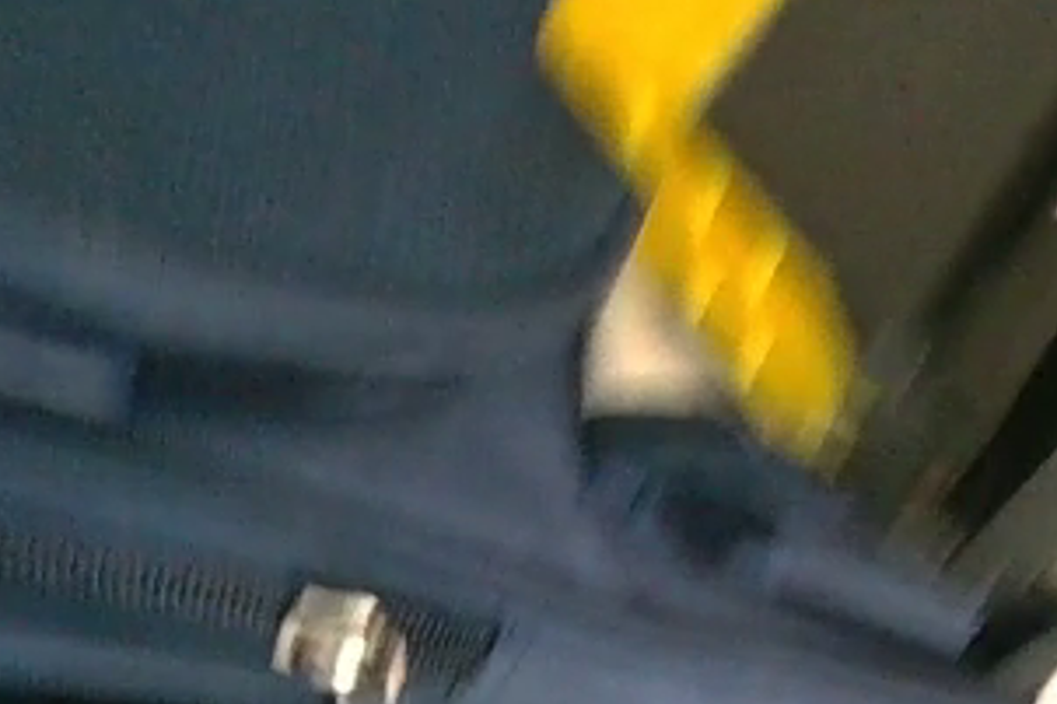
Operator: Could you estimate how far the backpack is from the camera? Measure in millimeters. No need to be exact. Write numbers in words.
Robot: one hundred sixty-eight millimetres
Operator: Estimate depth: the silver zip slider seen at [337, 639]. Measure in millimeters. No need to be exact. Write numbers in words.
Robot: one hundred eighty-one millimetres
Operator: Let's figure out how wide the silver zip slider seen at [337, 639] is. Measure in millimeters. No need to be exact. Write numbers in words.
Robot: seventeen millimetres
